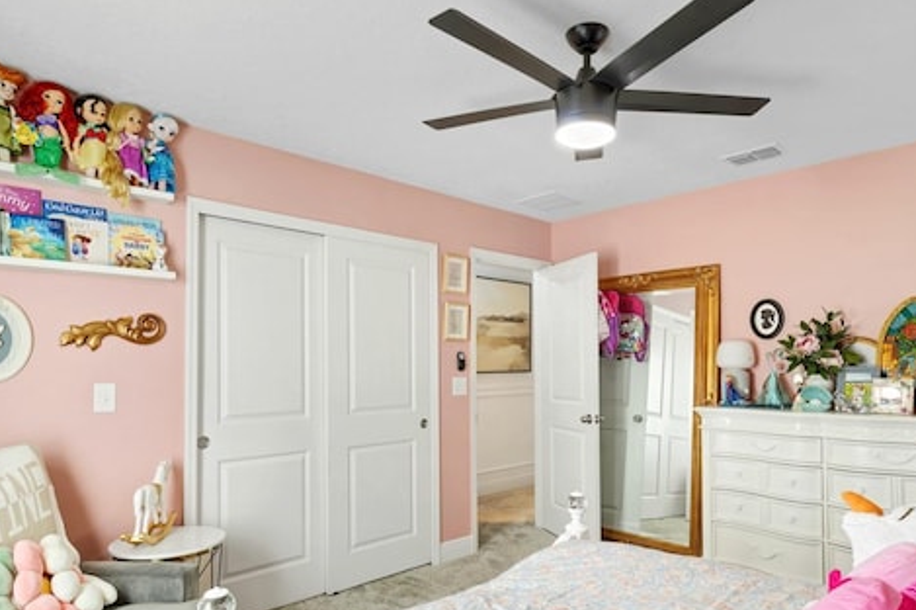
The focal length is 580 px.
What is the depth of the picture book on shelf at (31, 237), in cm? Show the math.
Endpoints: (3, 235), (66, 239)
Physical size ≈ 26.5 cm
Apparent size = √((66 - 3)² + (239 - 235)²) = 63 px
Distance from the camera = focal length × physical size / apparent size = 580 × 26.5 / 63 = 244.0 cm
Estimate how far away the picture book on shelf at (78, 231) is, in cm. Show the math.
Endpoints: (44, 215), (108, 215)
Physical size ≈ 28.3 cm
Apparent size = 108 - 44 = 64 px
Distance from the camera = focal length × physical size / apparent size = 580 × 28.3 / 64 = 256.5 cm
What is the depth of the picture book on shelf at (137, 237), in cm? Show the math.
Endpoints: (109, 241), (165, 241)
Physical size ≈ 26.3 cm
Apparent size = 165 - 109 = 56 px
Distance from the camera = focal length × physical size / apparent size = 580 × 26.3 / 56 = 272.4 cm
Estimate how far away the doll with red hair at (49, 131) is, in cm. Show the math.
Endpoints: (39, 80), (55, 170)
Physical size ≈ 38.3 cm
Apparent size = √((55 - 39)² + (170 - 80)²) = 91 px
Distance from the camera = focal length × physical size / apparent size = 580 × 38.3 / 91 = 244.1 cm
